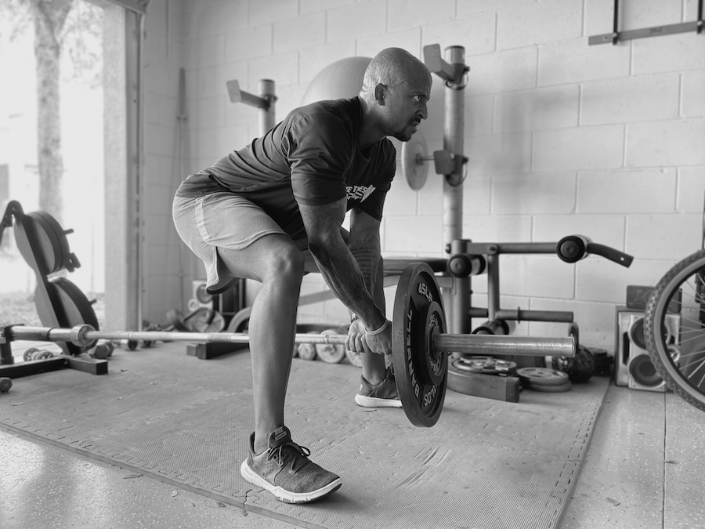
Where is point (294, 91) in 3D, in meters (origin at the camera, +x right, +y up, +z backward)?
(-0.42, 1.25, -3.89)

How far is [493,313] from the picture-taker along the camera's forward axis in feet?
9.07

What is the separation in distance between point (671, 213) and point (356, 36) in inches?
87.7

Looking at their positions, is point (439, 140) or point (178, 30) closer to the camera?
point (439, 140)

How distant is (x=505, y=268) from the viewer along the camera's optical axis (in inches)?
126

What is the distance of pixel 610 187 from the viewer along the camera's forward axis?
9.52ft

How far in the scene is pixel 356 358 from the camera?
2.94 m

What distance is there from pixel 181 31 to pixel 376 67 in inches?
137

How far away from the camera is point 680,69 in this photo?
272cm

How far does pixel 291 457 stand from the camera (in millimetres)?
1455

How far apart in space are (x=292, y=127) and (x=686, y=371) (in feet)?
6.90

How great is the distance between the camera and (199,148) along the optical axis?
171 inches

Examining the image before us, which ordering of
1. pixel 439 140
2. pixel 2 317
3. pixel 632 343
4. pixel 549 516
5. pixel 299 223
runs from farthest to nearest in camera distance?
1. pixel 2 317
2. pixel 439 140
3. pixel 632 343
4. pixel 299 223
5. pixel 549 516

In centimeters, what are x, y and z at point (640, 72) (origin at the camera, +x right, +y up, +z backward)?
(150, 100, -281)

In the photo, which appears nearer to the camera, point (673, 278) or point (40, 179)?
point (673, 278)

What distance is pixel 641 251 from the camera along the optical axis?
9.34 feet

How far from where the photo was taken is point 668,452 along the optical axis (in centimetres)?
179

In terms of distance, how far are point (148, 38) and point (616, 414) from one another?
398cm

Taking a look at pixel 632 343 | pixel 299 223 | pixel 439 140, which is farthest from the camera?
pixel 439 140

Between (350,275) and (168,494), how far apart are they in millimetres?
772

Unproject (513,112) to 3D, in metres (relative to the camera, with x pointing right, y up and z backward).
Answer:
(0.93, 0.88, -3.12)

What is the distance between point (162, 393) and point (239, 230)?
1.15 metres

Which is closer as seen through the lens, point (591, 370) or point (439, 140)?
point (591, 370)
